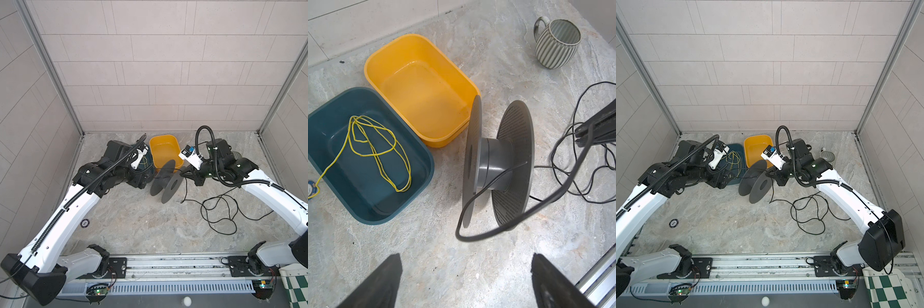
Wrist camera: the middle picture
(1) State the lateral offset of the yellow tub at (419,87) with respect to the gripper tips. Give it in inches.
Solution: It's 4.3 in to the left.
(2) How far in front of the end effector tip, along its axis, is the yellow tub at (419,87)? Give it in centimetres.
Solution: 40.4 cm from the fingertips.
